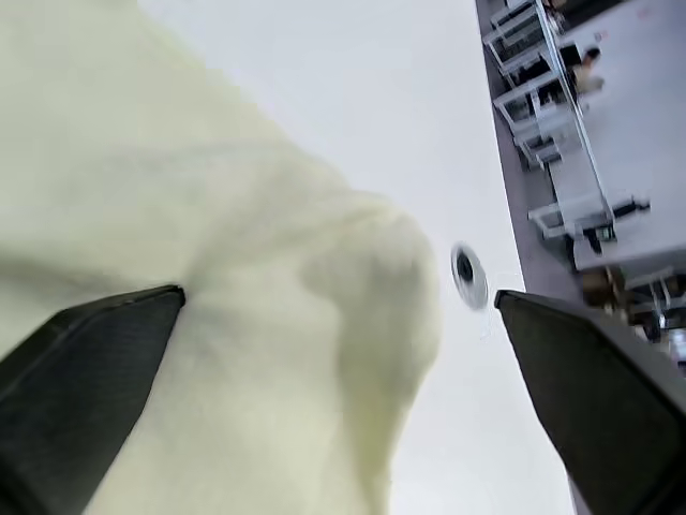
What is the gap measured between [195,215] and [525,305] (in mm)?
97

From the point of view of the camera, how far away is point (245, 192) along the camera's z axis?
11.0 centimetres

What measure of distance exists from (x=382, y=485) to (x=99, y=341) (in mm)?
112

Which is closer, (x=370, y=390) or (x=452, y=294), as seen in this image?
(x=370, y=390)

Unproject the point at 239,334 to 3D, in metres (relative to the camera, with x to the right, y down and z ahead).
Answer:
(-0.031, 0.018, 0.099)

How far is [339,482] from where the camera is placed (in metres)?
0.114

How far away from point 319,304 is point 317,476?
0.058 meters

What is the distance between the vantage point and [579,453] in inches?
2.48

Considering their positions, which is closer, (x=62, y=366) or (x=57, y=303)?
(x=62, y=366)

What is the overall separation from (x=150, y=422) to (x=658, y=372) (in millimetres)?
105

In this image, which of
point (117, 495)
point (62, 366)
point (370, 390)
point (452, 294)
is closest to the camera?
point (62, 366)

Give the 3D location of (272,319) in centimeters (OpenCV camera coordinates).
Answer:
(-2.3, 1.4, 10.7)

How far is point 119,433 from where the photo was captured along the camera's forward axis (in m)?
0.070

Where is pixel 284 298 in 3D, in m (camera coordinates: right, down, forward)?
(-0.020, 0.008, 0.111)

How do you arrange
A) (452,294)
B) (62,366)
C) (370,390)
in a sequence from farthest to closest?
(452,294), (370,390), (62,366)

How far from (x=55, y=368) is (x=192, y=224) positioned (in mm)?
55

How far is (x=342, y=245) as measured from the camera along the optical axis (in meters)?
0.129

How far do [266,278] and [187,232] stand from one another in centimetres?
2.8

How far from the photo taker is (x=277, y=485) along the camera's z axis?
0.098 meters

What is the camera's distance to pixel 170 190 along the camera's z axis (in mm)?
96

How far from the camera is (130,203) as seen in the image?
0.088 meters

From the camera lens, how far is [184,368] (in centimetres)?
8.9
